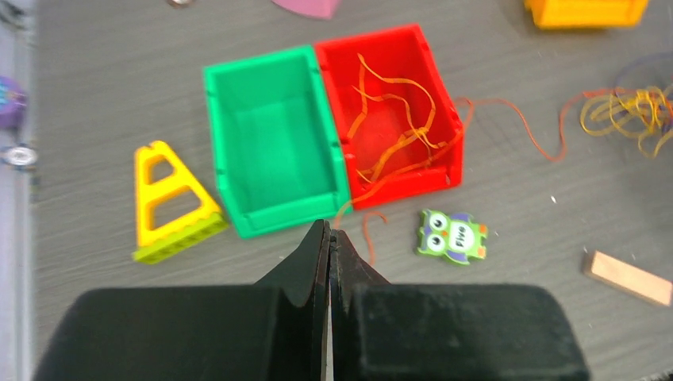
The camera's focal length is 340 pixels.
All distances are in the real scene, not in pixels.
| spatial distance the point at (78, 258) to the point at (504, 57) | 57.7 centimetres |
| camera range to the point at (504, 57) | 45.2 centimetres |
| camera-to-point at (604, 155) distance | 40.4 centimetres |
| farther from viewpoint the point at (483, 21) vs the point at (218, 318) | the point at (483, 21) |
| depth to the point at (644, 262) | 36.4 centimetres |
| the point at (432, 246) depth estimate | 35.7 centimetres |
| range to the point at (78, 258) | 38.2 centimetres |
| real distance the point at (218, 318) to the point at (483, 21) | 54.9 centimetres |
